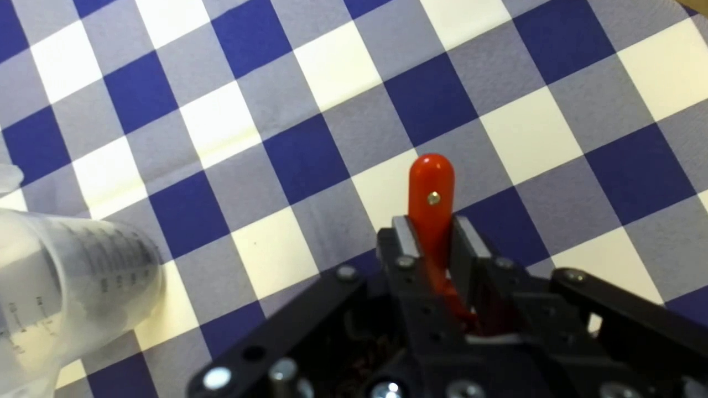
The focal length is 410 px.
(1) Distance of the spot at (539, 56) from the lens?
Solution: I'd estimate 233 millimetres.
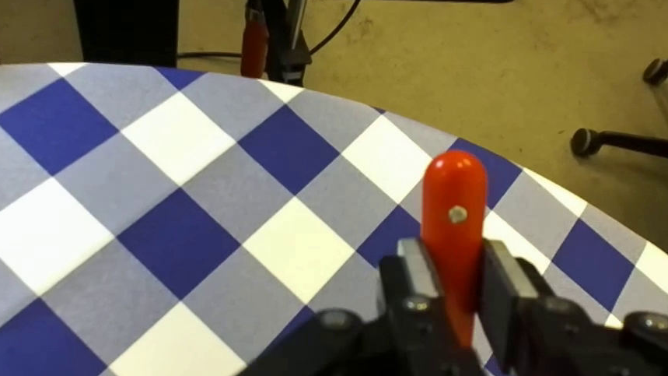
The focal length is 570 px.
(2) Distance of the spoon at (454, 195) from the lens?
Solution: I'd estimate 160 millimetres.
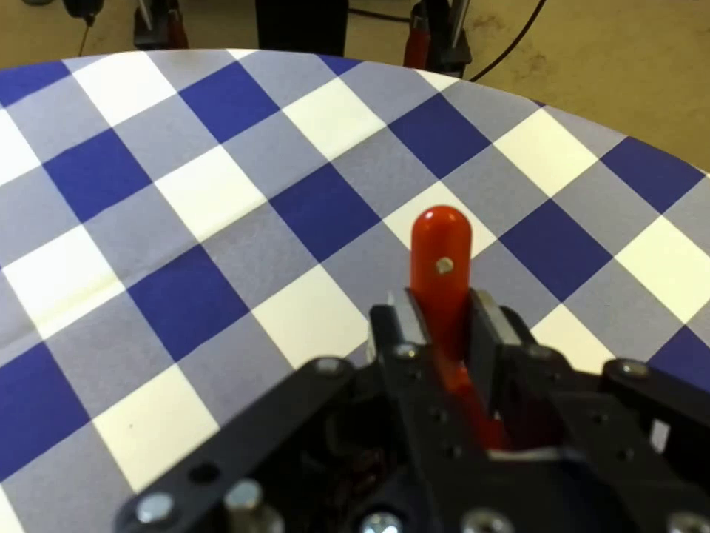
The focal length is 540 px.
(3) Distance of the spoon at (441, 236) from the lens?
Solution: I'd estimate 161 millimetres.
